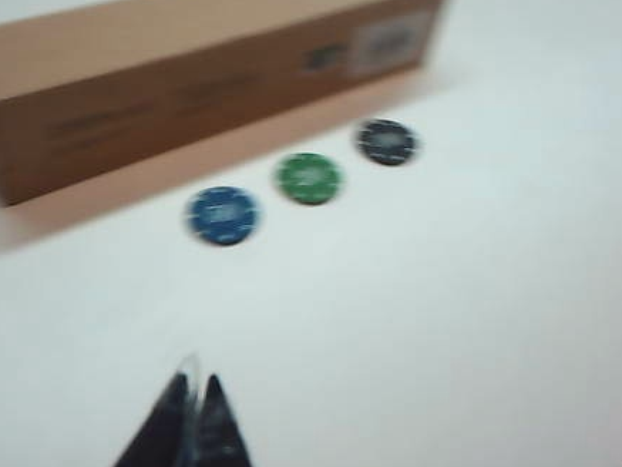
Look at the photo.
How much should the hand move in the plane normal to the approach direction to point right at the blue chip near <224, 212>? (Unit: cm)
left 1.0 and down 11.9

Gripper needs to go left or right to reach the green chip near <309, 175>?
right

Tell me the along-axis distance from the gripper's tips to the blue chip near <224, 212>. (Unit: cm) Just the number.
21.6

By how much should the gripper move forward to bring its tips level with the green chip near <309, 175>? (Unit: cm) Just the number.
24.9

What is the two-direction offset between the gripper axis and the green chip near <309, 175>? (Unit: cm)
right 3.7 and down 11.6

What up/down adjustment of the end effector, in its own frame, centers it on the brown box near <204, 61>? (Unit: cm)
down 5.0

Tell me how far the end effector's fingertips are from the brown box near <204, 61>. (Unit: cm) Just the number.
26.4

